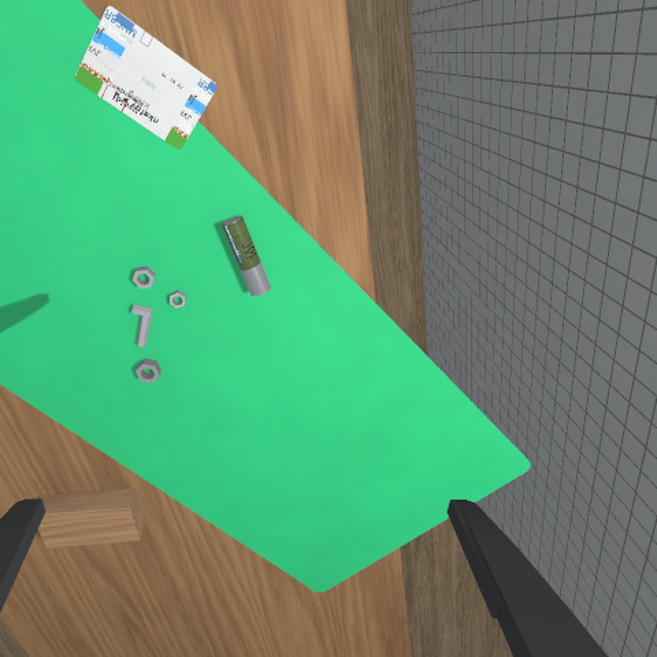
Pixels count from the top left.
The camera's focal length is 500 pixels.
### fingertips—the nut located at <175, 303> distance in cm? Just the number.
32.5

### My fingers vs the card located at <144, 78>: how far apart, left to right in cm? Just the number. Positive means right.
-7.4

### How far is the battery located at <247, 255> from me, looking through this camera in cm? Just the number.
40.1

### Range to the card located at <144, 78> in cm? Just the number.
35.5

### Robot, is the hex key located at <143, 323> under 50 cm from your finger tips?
Yep

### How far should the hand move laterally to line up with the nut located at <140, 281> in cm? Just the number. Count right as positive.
-9.3

